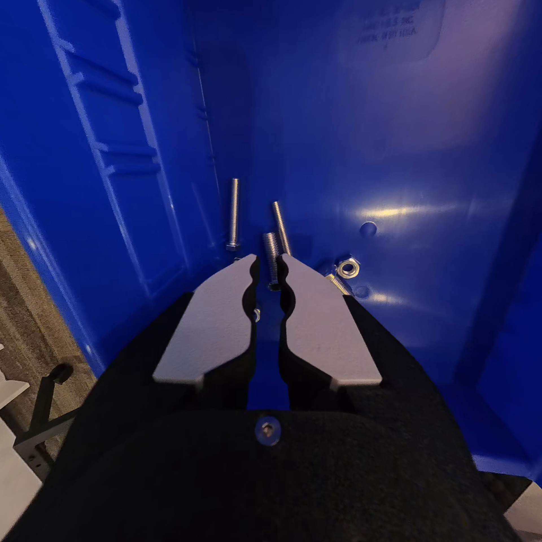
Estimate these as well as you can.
Is the large nut near 347,267 nearer the camera than the blue bin near 381,146, or is it the reverse? Of the large nut near 347,267 and the blue bin near 381,146, the lower depth value goes to the blue bin.
Please tell me the depth of the surface at 82,337 as seen from the camera. Measure in centimetres. The estimated depth of the surface at 82,337 from the camera is 6.9 cm.
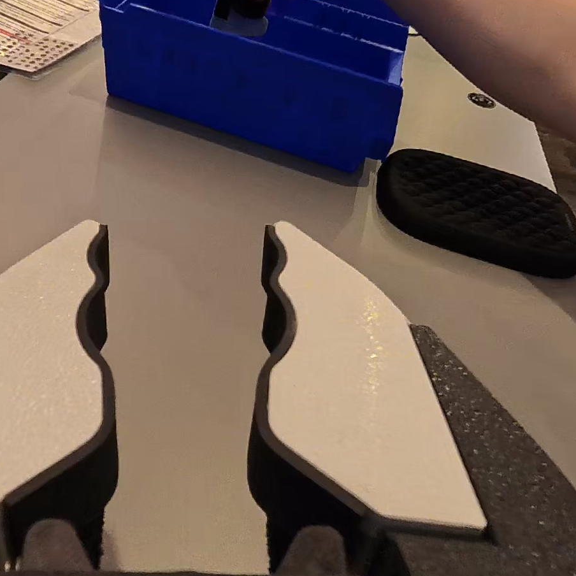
Is the laminated sheet near 22,18 nearer the camera than the blue bin near 247,84, or is it the reverse? Of the laminated sheet near 22,18 and the blue bin near 247,84, the lower depth value goes to the blue bin.
Please tell me the depth of the grey table near 42,209 as seen from the camera. Measure in centimetres. The estimated depth of the grey table near 42,209 from the camera is 37.4 cm.
